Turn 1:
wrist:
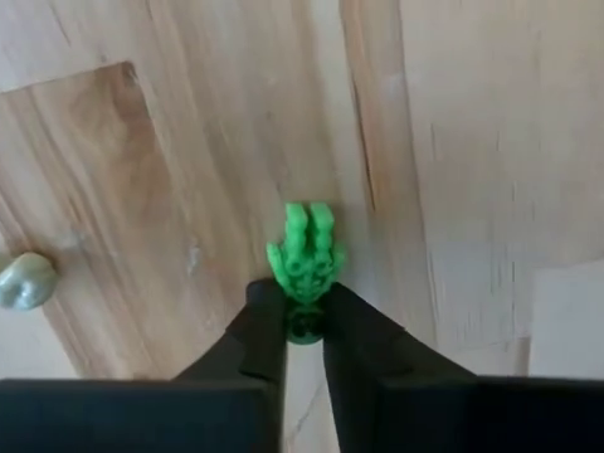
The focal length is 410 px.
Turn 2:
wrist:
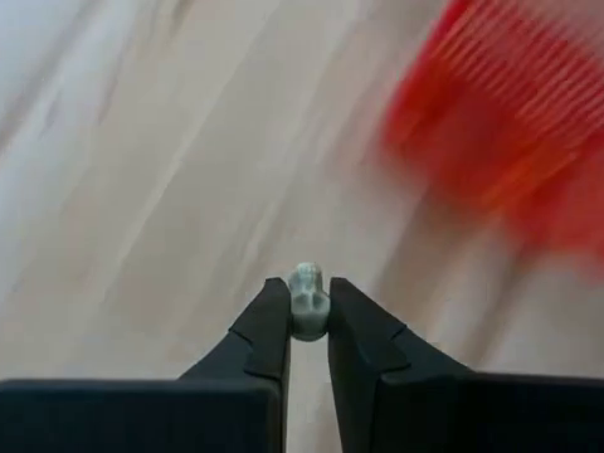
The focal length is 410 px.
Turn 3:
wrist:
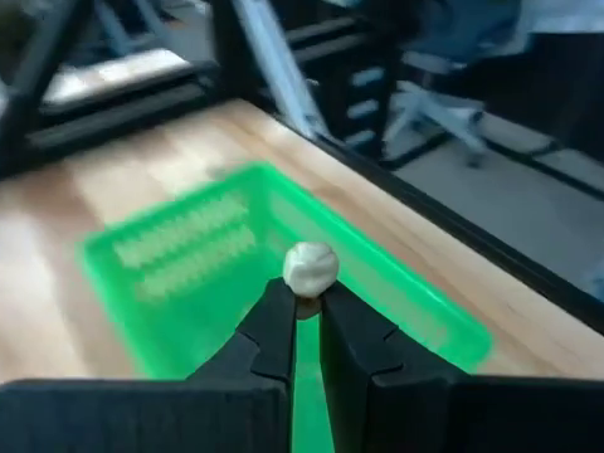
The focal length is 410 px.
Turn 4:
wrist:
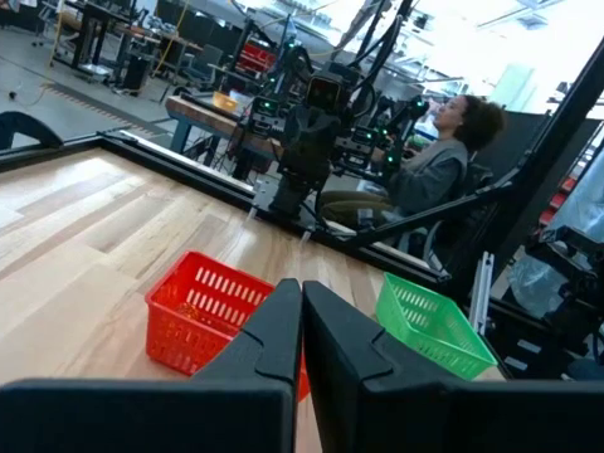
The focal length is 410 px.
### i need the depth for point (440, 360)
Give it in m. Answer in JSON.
{"value_m": 0.479}

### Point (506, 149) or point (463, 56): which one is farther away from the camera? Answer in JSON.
{"value": "point (463, 56)"}

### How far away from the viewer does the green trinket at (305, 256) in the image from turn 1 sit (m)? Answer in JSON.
{"value_m": 0.100}

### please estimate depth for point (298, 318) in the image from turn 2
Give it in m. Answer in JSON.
{"value_m": 0.099}

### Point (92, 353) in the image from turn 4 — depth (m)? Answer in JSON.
{"value_m": 0.301}

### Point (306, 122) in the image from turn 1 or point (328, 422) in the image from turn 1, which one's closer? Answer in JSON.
{"value": "point (306, 122) in the image from turn 1"}

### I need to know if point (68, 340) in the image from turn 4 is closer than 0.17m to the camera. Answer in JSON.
{"value": false}

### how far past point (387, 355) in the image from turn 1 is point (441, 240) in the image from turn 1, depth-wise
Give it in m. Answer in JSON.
{"value_m": 0.043}

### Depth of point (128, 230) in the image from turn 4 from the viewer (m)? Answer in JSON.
{"value_m": 0.501}

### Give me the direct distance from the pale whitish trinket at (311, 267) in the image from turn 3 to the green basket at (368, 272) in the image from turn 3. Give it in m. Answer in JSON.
{"value_m": 0.104}

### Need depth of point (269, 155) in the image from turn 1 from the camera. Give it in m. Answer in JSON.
{"value_m": 0.095}

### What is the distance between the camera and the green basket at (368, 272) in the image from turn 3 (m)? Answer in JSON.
{"value_m": 0.197}

